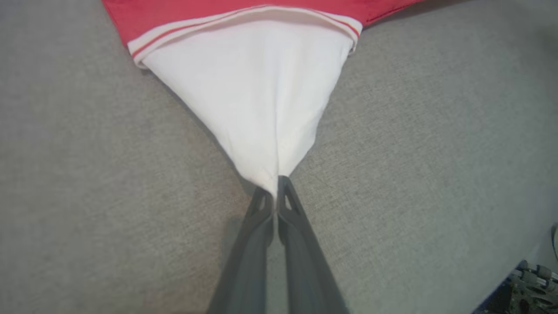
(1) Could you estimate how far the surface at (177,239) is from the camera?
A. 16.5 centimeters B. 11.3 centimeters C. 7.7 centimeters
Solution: B
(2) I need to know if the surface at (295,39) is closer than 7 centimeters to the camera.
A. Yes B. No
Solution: B
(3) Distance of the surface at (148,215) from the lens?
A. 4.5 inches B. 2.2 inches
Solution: A
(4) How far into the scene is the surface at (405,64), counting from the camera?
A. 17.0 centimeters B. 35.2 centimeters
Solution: A
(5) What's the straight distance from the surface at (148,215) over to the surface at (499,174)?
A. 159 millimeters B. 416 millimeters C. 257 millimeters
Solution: C
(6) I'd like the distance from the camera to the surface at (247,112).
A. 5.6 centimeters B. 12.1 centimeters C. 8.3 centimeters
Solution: B
